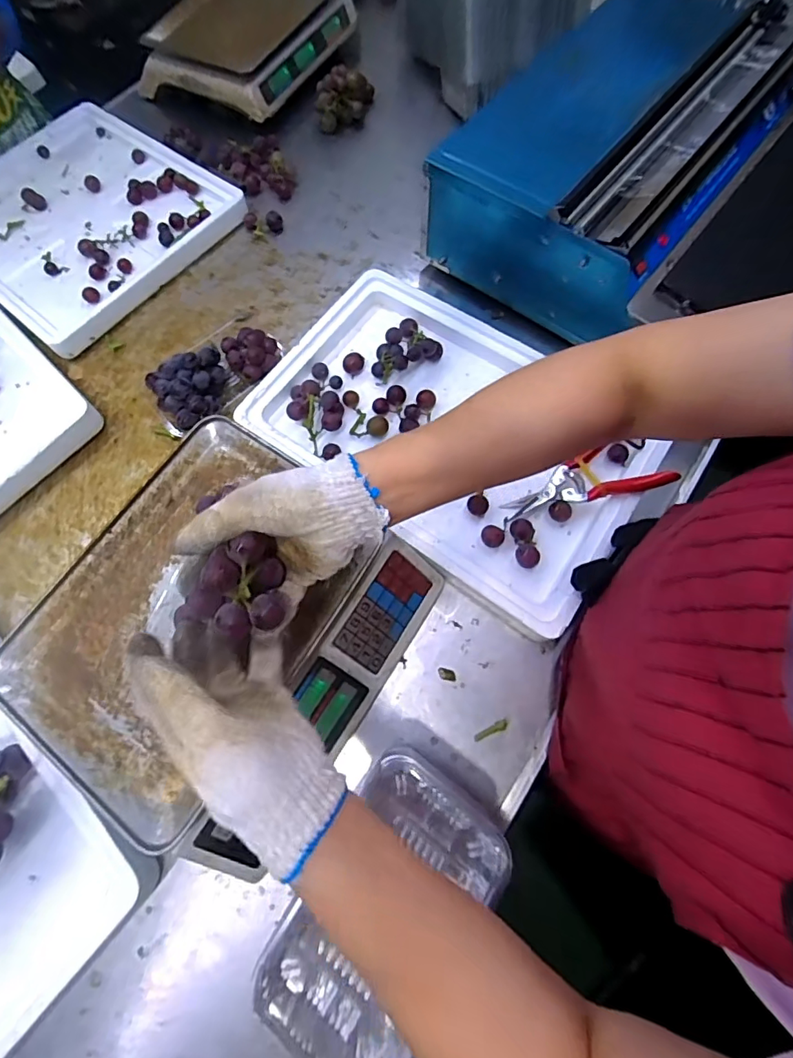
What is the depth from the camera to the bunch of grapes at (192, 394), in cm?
65.9
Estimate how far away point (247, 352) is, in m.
0.659
